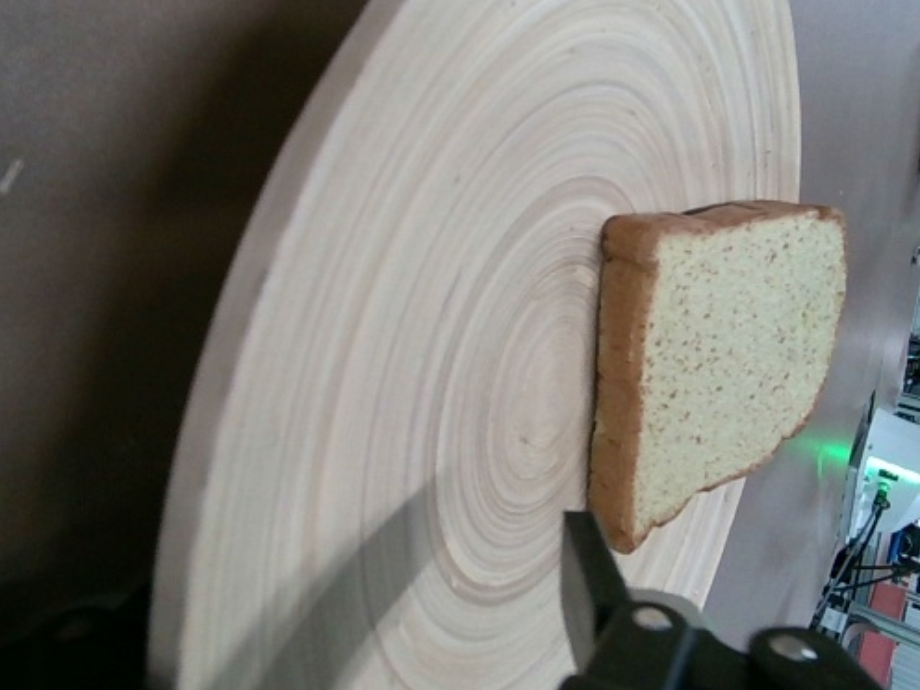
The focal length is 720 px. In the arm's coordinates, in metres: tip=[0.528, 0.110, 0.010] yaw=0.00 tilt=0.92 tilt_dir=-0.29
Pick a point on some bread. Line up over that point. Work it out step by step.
Bread: at (724, 295)
Going straight down, the gripper lands at: (402, 537)
Error right in the picture ≈ 0.143 m
Error up in the picture ≈ 0.020 m
Picture right, in the arm's axes = (cos(yaw), sin(yaw)) = (cos(0.00), sin(0.00)) = (1.000, 0.000)
Picture up, in the arm's axes = (-sin(yaw), cos(yaw)) = (0.000, 1.000)
Move = error right * picture right + error up * picture up = 0.143 * (1.000, 0.000) + 0.020 * (0.000, 1.000) = (0.143, 0.020) m
New position = tip + move = (0.528, 0.110) + (0.143, 0.020) = (0.671, 0.130) m
Length of the move = sqrt(0.143^2 + 0.020^2) = 0.144 m
Lined up to begin with (within 0.02 m)? 0.144 >= 0.02, so no
